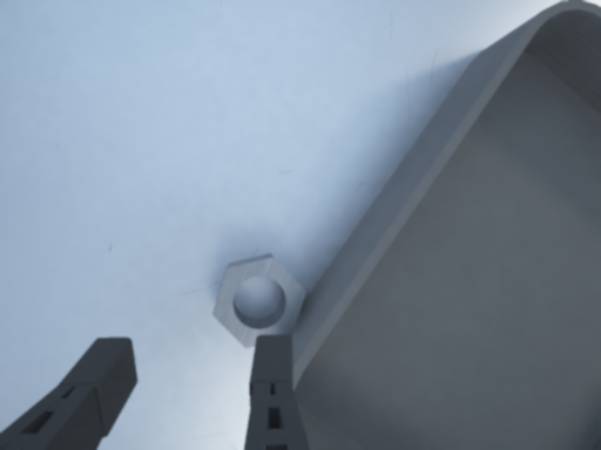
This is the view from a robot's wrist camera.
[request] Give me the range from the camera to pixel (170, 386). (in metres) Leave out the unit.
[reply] 0.205
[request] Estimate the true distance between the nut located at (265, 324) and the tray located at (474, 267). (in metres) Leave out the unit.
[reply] 0.118
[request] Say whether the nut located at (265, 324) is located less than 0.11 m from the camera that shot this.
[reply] No.
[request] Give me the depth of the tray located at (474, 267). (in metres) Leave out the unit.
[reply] 0.226
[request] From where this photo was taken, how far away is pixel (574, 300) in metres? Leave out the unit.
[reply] 0.236
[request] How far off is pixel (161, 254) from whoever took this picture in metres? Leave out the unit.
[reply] 0.203
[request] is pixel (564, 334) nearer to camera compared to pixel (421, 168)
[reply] No.
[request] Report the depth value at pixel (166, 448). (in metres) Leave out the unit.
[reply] 0.205
